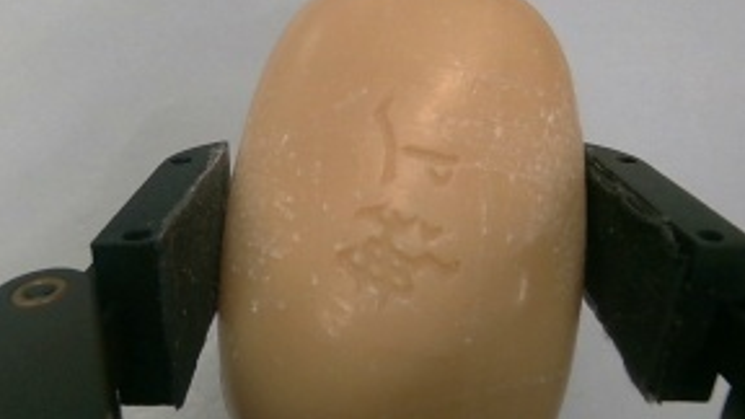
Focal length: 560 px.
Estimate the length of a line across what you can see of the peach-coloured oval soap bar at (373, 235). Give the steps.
Physical size ≈ 5.8 cm
Edge pixels: (227, 227), (584, 248)
Apparent size = √((584 − 227)² + (248 − 227)²) = 358 px
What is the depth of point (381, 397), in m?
0.078
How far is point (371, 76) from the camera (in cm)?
8.8
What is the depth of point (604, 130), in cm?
16.5
